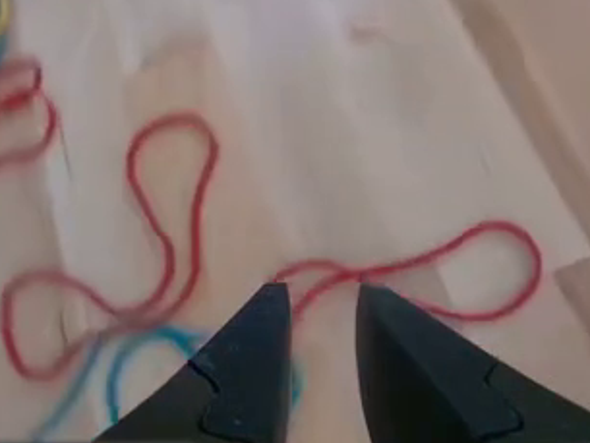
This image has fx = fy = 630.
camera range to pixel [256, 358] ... 77 mm
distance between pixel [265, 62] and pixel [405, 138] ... 65 mm
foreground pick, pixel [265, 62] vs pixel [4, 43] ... pixel [265, 62]
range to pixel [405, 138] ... 219 mm
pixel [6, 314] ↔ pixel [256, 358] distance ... 213 mm
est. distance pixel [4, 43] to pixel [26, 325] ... 140 mm
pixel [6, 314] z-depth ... 255 mm
